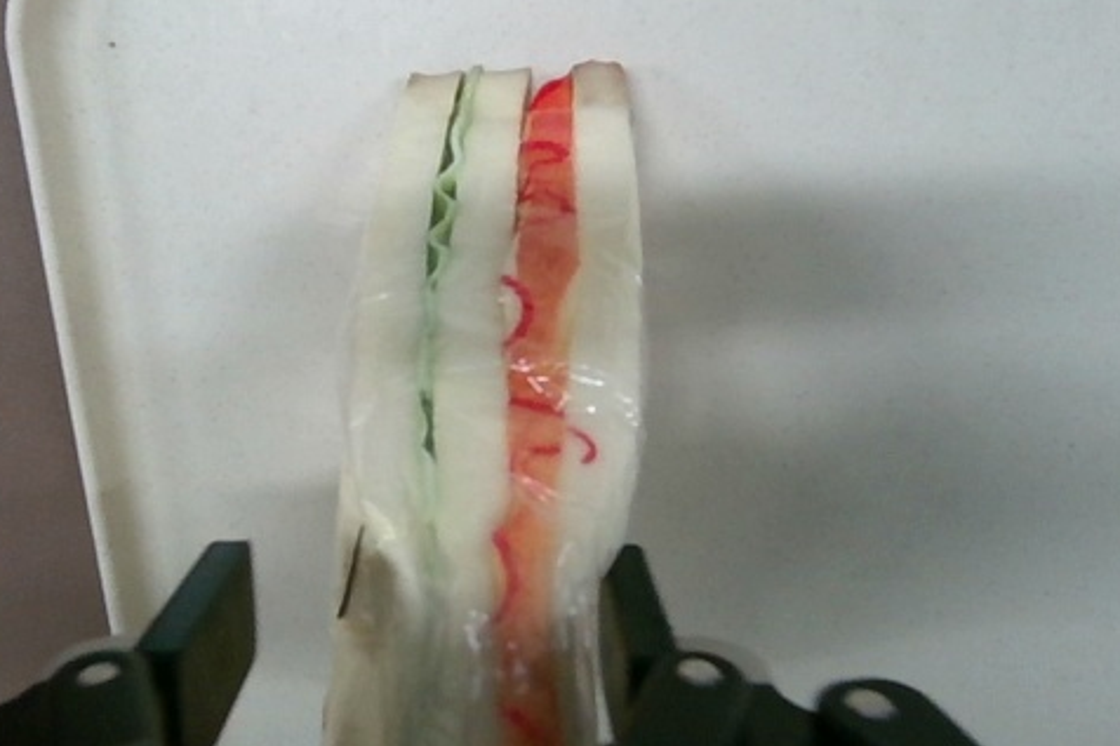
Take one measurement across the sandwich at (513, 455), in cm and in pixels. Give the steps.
Real size ≈ 4.8 cm
Edges: (346, 442), (639, 465)
Size in pixels = sqrt((639 - 346)^2 + (465 - 442)^2) = 294 px
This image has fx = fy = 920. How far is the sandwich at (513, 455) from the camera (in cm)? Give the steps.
Depth = focal length * real size / size in pixels = 920 * 4.8 / 294 = 15.0 cm
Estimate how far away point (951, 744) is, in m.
0.098
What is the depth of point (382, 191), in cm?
16.8
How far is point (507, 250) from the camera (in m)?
0.155
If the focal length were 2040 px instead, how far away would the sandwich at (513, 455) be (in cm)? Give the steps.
Depth = focal length * real size / size in pixels = 2040 * 4.8 / 294 = 33.3 cm
